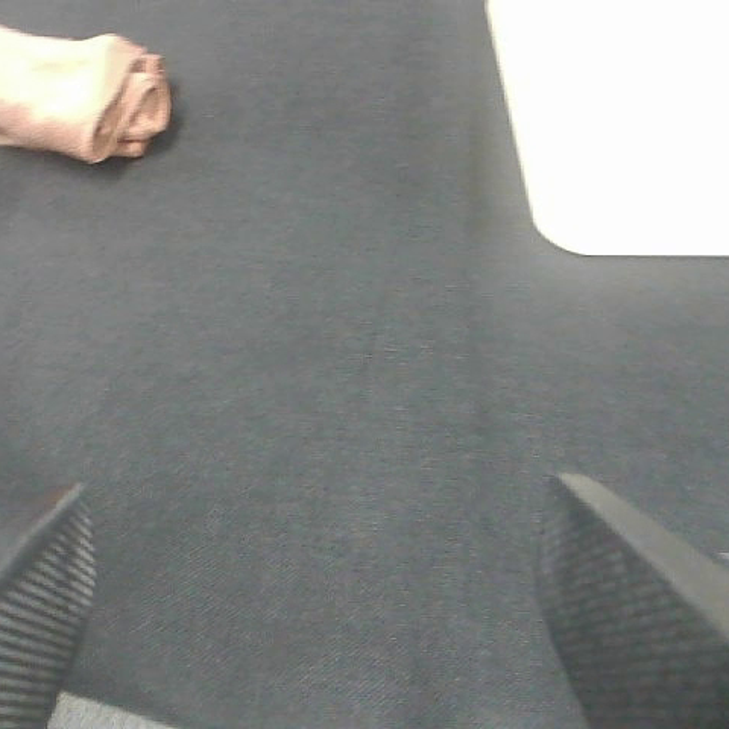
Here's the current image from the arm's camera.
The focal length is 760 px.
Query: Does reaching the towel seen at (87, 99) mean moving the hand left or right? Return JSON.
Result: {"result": "left"}
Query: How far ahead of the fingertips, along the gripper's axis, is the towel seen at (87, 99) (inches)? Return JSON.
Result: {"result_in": 16.0}
